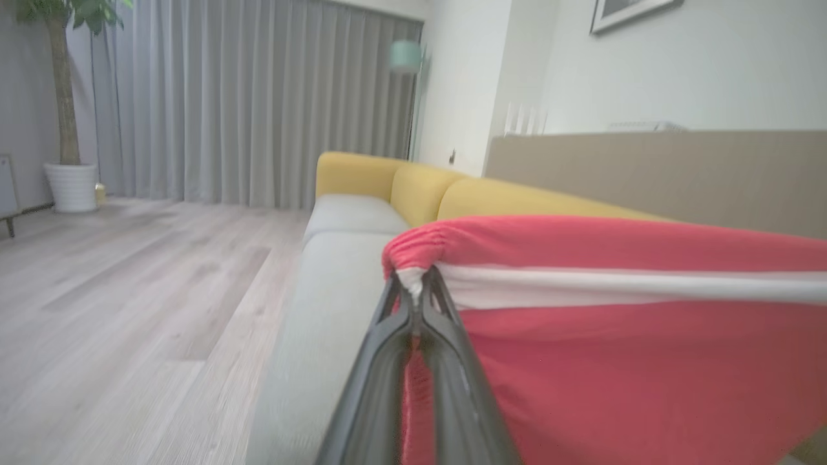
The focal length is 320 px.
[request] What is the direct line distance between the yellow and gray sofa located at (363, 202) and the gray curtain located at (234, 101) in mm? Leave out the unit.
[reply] 1963
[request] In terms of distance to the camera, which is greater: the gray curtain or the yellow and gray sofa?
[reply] gray curtain
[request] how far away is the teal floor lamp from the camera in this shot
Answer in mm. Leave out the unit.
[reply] 2790
